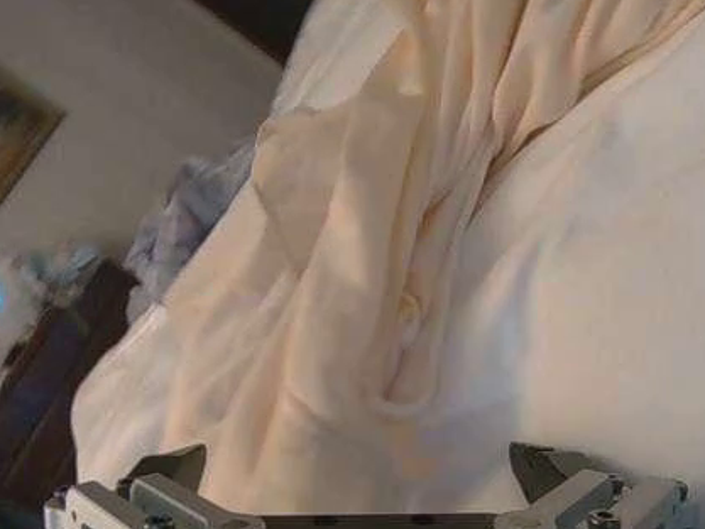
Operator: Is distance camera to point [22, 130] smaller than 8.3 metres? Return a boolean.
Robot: true
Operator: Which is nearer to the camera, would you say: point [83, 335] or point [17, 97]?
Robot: Point [83, 335] is the nearer one.
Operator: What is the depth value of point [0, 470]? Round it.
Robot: 2.8 metres, roughly.
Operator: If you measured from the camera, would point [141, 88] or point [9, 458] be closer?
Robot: point [9, 458]
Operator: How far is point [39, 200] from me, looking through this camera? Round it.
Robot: Estimated at 3.5 metres.
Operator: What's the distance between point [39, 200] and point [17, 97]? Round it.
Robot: Around 0.6 metres, point to point.
